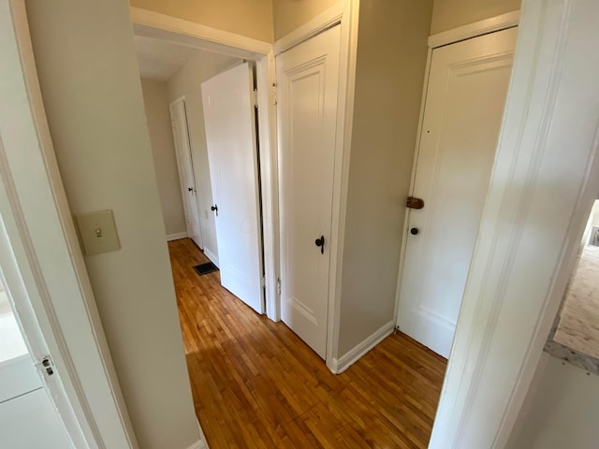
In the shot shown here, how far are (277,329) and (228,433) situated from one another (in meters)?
0.82

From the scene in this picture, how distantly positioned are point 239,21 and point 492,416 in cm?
203

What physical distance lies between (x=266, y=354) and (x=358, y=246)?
108 cm

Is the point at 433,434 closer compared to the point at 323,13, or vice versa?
the point at 433,434

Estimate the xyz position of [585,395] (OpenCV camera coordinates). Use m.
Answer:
(0.63, 0.38, 0.55)

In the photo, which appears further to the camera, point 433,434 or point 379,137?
point 379,137

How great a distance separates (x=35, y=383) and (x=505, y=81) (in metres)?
2.22

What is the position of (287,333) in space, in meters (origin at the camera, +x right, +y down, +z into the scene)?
(-0.10, 0.90, 2.03)

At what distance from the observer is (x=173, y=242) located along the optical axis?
3992 millimetres

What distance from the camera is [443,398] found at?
0.69 metres

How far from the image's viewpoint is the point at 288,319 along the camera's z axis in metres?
2.07

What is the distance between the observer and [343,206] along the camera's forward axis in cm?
137

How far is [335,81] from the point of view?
4.13ft

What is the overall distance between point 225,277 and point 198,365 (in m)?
0.98

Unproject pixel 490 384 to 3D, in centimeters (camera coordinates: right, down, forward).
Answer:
(45, 38, 58)

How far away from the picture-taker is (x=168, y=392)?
3.33ft

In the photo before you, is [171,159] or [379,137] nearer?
[379,137]

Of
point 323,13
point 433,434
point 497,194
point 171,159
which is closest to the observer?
point 497,194

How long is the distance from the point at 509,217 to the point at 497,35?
131cm

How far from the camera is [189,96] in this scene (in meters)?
2.90

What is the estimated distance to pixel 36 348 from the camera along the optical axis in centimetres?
66

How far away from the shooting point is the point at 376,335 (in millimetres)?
1895

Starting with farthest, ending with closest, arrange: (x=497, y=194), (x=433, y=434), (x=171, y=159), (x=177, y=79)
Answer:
(x=171, y=159) > (x=177, y=79) > (x=433, y=434) > (x=497, y=194)
